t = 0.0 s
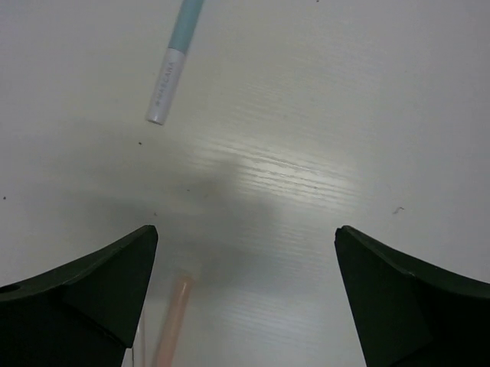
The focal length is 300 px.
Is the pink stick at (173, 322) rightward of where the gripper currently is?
No
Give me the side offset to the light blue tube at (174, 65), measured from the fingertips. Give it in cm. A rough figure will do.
left 5
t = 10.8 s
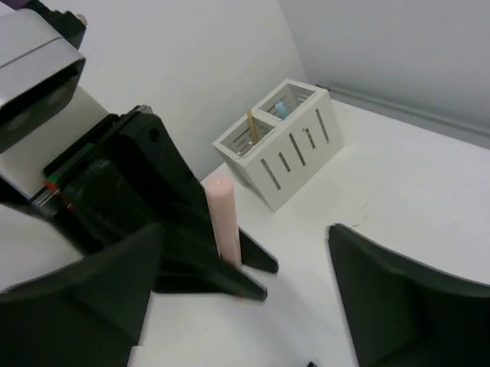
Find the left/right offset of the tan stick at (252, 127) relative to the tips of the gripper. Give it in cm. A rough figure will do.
right 1
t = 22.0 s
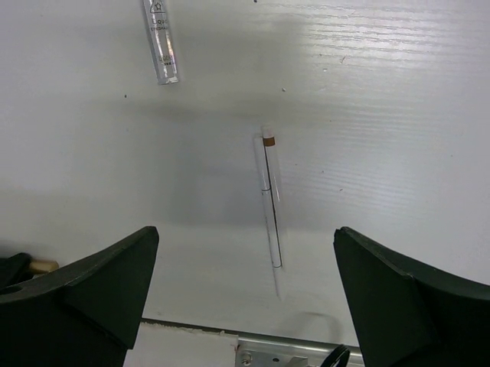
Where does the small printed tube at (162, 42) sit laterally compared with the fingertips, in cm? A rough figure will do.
left 5
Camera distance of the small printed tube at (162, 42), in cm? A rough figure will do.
19
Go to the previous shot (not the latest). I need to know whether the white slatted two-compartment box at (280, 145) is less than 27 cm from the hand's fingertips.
No
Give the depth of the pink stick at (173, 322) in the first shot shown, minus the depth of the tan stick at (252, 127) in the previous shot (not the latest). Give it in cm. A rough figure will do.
-30
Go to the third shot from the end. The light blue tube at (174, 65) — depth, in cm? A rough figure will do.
23
